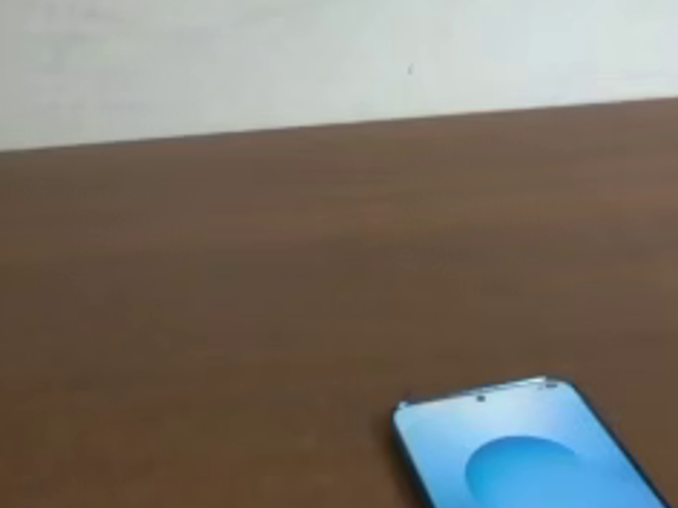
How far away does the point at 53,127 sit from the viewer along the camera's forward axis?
606 millimetres

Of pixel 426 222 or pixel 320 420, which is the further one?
pixel 426 222

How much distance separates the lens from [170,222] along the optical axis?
0.514 meters

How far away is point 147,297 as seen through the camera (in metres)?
0.450

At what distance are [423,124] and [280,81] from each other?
0.097 m

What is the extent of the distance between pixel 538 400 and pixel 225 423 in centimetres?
12.1

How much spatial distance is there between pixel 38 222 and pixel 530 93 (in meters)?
0.332

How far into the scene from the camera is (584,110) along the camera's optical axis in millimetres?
637

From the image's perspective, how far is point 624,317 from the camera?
0.432m

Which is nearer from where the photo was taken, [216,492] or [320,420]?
[216,492]

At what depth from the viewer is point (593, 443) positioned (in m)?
0.349

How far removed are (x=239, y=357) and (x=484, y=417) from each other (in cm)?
10.9

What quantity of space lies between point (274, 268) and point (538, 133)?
223mm

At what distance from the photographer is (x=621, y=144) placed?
588 mm

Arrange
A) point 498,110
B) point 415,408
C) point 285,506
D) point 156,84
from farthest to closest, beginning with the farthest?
point 498,110 > point 156,84 > point 415,408 > point 285,506

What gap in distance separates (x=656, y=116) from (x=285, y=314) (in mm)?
316

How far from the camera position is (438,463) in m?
0.343

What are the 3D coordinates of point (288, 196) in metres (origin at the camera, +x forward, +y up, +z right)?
(0.540, 0.033, -0.031)

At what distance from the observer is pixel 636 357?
40.7 centimetres

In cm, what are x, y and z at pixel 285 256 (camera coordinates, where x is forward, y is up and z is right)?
(48.2, -0.2, -2.9)

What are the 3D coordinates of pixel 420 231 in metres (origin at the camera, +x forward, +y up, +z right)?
(0.501, 0.012, 0.041)

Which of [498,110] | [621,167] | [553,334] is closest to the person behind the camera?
[553,334]

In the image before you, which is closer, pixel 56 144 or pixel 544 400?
pixel 544 400
